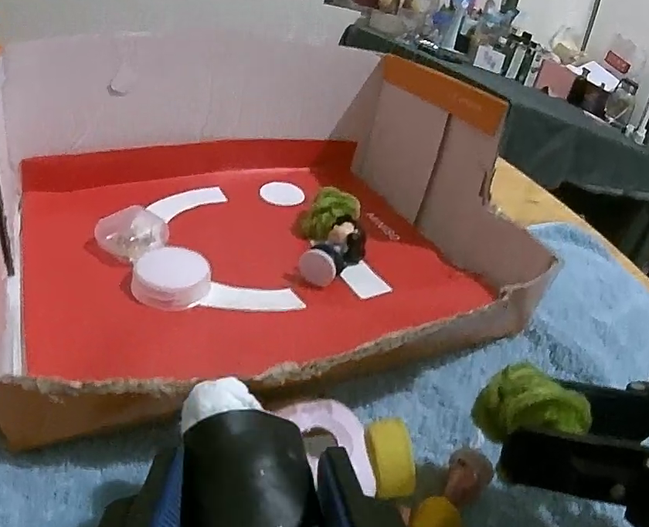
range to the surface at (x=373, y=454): 16 centimetres.
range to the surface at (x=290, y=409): 16 centimetres.
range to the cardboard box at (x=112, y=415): 14 centimetres.
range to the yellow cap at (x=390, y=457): 15 centimetres.
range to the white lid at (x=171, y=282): 22 centimetres.
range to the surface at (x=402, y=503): 16 centimetres.
